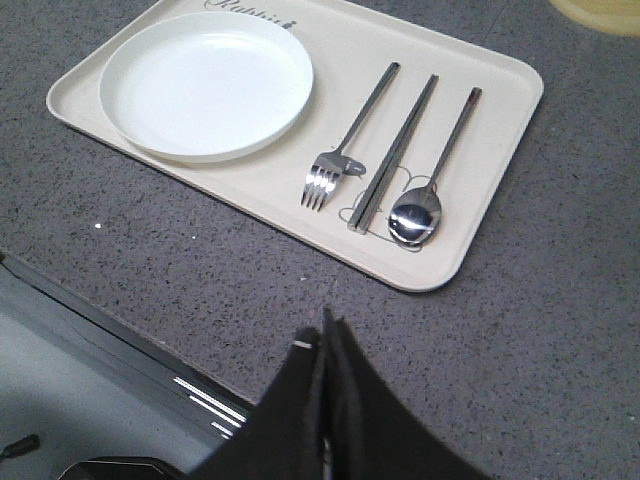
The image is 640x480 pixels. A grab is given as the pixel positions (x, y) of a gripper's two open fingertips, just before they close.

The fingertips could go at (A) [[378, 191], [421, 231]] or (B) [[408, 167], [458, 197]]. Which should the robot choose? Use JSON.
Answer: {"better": "B", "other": "finger_hits_object"}

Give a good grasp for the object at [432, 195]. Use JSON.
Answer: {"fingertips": [[417, 172], [450, 189]]}

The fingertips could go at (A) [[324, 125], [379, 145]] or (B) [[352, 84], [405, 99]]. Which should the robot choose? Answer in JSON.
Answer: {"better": "A", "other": "slips"}

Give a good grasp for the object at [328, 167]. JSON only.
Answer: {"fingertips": [[334, 134], [363, 146]]}

